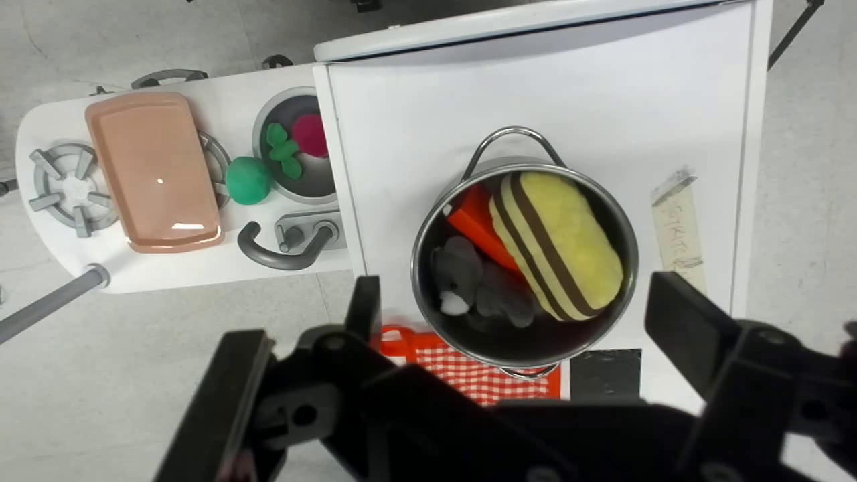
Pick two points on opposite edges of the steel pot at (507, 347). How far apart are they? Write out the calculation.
Real size ≈ 12.2 cm
Edge pixels: (442, 194), (605, 334)
Apparent size = sqrt((605 - 442)^2 + (334 - 194)^2) = 215 px
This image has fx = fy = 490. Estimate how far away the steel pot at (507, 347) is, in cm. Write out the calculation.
Depth = focal length * real size / apparent size = 490 * 12.2 / 215 = 27.8 cm
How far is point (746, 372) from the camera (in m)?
0.096
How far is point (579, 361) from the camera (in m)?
0.342
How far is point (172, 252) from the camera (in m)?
0.717
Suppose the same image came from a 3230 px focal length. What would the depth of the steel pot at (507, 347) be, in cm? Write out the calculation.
Depth = focal length * real size / apparent size = 3230 * 12.2 / 215 = 183.3 cm
